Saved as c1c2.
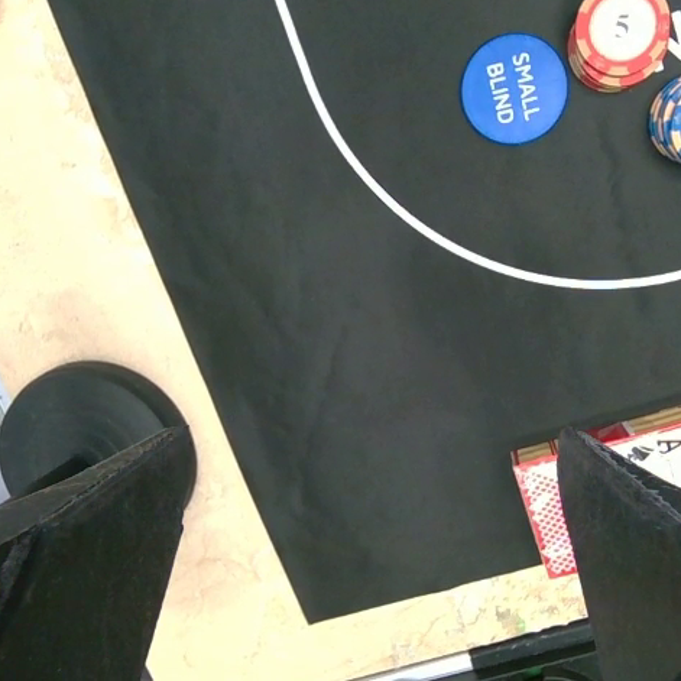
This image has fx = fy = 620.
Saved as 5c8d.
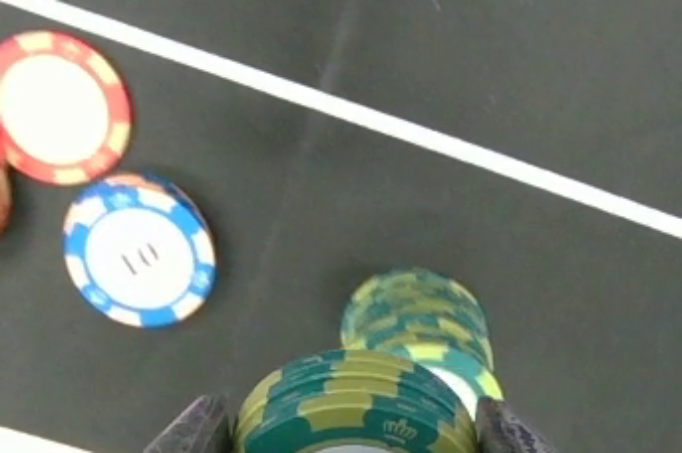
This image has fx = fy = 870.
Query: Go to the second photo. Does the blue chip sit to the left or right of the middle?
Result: left
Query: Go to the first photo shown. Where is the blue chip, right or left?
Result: right
